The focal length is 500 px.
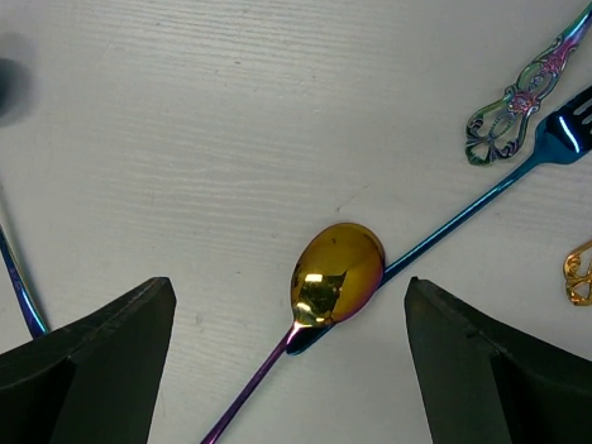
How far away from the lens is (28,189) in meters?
0.287

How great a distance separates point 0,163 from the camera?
11.39 inches

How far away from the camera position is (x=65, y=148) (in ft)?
0.915

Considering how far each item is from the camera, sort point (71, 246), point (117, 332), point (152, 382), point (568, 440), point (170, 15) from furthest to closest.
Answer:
point (71, 246) > point (170, 15) > point (152, 382) > point (117, 332) > point (568, 440)

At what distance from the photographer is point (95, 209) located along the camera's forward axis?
0.916 ft

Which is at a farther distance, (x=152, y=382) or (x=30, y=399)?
(x=152, y=382)

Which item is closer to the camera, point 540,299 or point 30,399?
point 30,399

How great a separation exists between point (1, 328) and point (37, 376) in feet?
0.893

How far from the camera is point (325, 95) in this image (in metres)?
0.246

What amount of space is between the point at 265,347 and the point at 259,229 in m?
0.063

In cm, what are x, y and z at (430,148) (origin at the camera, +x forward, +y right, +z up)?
(23.8, 6.4, 3.5)

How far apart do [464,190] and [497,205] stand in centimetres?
1.7

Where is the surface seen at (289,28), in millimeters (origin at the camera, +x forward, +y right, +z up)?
(246, -3, 96)

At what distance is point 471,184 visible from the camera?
0.236m

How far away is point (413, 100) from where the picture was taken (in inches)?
9.35

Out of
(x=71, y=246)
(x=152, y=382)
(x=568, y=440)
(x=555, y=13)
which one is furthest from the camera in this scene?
(x=71, y=246)

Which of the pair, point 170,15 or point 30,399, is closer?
point 30,399

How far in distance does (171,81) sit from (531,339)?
222 mm

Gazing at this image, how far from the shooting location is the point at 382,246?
0.811 ft

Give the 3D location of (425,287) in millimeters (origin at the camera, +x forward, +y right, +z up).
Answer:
(131, 34, -17)

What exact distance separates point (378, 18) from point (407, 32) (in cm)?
1.5

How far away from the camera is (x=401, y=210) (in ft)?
0.801

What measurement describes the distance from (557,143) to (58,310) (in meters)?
0.281
